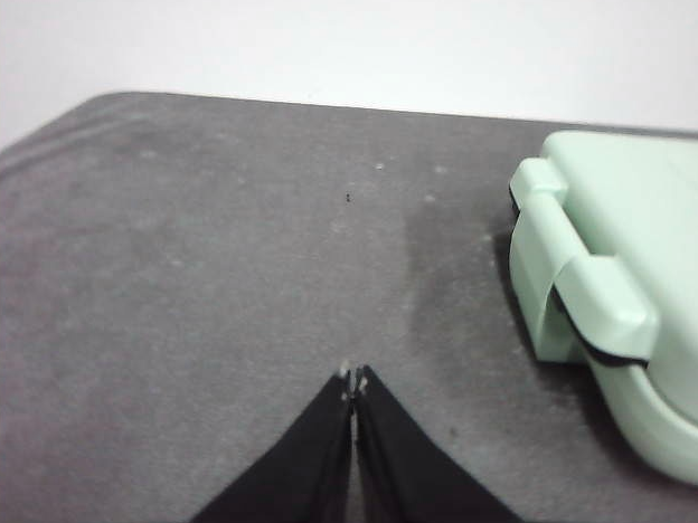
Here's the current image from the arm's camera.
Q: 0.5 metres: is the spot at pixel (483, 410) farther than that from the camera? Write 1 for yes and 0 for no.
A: 0
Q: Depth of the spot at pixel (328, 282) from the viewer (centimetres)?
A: It's about 35.2 centimetres away.
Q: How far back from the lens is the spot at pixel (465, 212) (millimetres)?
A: The depth is 448 millimetres.
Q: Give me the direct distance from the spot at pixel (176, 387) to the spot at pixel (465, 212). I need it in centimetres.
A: My estimate is 28.6 centimetres.
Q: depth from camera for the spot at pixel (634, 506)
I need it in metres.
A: Its depth is about 0.225 metres.
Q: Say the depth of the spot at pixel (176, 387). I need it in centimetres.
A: The camera is 26.8 centimetres from the spot at pixel (176, 387).
